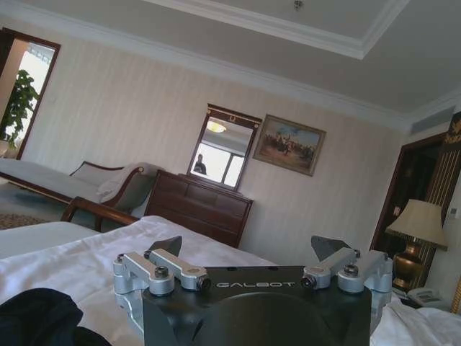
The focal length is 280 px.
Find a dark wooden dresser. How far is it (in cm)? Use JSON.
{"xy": [213, 212], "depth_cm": 320.1}
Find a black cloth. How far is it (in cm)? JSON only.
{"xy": [40, 316], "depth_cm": 39.3}
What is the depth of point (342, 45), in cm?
268.7
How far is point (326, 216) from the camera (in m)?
3.542
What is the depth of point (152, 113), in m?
3.792
